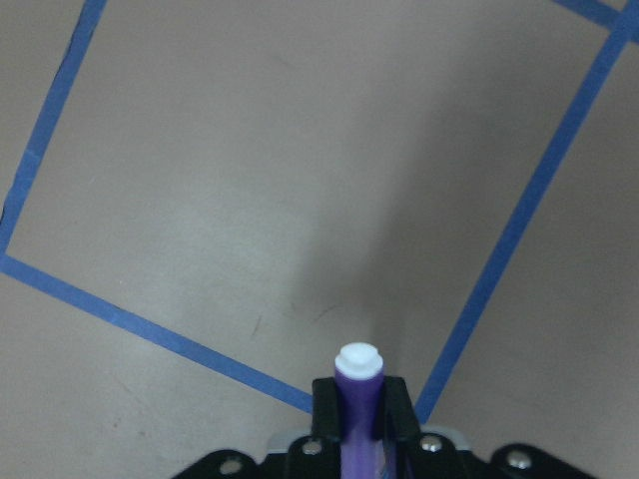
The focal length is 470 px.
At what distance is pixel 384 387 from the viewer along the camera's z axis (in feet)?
0.489

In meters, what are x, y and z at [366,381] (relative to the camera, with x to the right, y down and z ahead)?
(0.012, 0.045, 0.146)

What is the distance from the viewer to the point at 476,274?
0.809 feet

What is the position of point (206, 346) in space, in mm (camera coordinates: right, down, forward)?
(-67, 60, 257)

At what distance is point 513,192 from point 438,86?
6.6cm

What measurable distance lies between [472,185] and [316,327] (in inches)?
4.40

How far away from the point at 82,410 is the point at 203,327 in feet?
0.285

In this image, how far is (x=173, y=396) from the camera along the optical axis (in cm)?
26.1

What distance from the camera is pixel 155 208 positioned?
0.246 meters

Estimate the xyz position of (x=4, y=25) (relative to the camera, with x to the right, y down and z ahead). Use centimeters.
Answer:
(-16.2, -10.7, 23.2)

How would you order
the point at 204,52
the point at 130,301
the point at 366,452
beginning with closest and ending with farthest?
1. the point at 366,452
2. the point at 204,52
3. the point at 130,301

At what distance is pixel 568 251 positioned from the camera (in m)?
0.244

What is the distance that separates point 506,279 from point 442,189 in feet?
0.195

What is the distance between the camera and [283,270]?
249 millimetres

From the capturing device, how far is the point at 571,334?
251 mm

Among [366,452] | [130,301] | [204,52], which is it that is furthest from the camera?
[130,301]

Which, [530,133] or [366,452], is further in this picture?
[530,133]

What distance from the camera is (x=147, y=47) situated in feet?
0.765

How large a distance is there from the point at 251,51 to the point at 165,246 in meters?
0.110

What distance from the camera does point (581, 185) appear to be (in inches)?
9.45

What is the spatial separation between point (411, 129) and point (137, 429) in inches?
8.83
